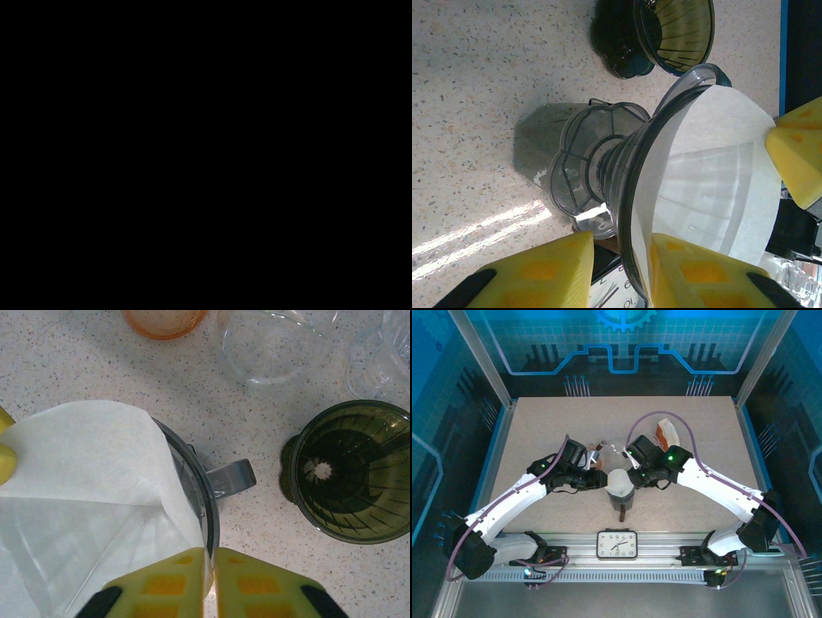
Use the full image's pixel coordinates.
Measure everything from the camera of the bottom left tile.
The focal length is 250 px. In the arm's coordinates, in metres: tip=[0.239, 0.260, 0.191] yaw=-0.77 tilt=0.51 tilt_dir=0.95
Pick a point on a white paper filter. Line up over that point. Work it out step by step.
White paper filter: at (90, 451)
Going straight down, the gripper lands at: (213, 542)
Offset right in the picture: about -0.057 m
Offset up in the picture: about 0.043 m
Picture right, in the arm's axes = (cos(yaw), sin(yaw)) = (cos(-0.77), sin(-0.77)) = (0.718, -0.696)
Picture up, in the arm's axes = (-sin(yaw), cos(yaw)) = (0.696, 0.718)
Move = offset right * picture right + offset up * picture up = -0.057 * (0.718, -0.696) + 0.043 * (0.696, 0.718) = (-0.011, 0.071) m
Target = tip + move = (0.239, 0.260) + (-0.011, 0.071) = (0.228, 0.331) m
Distance to move = sqrt((-0.011)^2 + 0.071^2) = 0.072 m
Lined up before the move (within 0.02 m)? 0.072 >= 0.02, so no
